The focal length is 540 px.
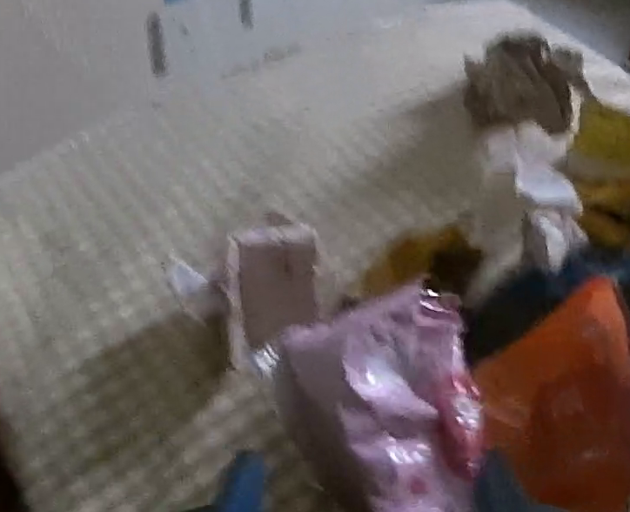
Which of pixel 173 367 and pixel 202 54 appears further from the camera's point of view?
pixel 202 54

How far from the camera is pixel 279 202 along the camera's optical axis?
291 millimetres

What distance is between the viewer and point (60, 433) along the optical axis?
0.204 m

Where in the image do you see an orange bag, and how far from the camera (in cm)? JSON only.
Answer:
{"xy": [566, 399], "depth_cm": 15.7}

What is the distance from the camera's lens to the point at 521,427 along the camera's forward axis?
158 mm

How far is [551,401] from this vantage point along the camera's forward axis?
0.519 feet

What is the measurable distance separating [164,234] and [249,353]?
0.088 m

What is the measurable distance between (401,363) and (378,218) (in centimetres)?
15.2

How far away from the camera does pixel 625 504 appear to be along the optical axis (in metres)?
0.148

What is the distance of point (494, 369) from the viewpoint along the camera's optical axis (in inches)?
6.95

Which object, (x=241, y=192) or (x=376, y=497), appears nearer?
(x=376, y=497)

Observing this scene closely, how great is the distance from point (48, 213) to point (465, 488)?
27.1 centimetres

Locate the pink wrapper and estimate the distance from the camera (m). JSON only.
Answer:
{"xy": [400, 415], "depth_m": 0.127}

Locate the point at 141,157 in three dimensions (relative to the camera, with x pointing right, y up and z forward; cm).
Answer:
(-10.7, 6.3, 31.7)

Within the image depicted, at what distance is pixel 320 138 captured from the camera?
12.88 inches

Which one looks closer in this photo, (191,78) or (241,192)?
(241,192)

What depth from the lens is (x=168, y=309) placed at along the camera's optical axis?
0.808 ft

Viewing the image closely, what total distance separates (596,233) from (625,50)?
5.611ft

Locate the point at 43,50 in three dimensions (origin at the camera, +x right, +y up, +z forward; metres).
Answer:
(-0.290, 0.225, 0.490)

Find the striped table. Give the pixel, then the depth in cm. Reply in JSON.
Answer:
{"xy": [97, 267], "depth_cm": 26.1}
